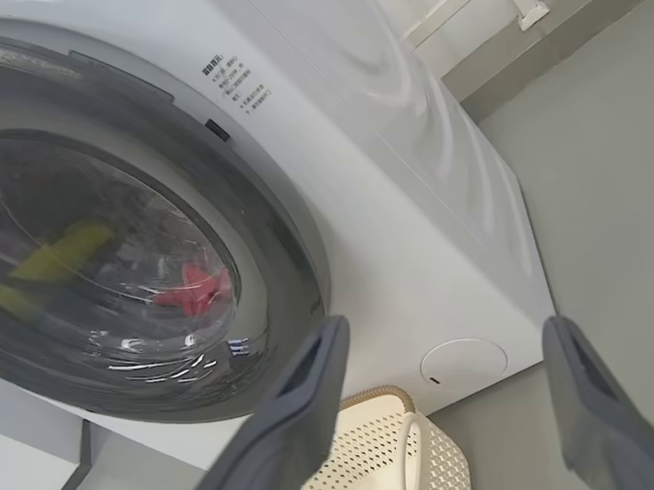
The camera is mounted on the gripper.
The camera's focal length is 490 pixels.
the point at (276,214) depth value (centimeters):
38.7
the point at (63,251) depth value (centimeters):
59.6
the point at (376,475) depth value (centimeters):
65.3
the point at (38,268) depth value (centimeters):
60.0
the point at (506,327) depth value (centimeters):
49.3
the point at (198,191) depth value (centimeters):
38.5
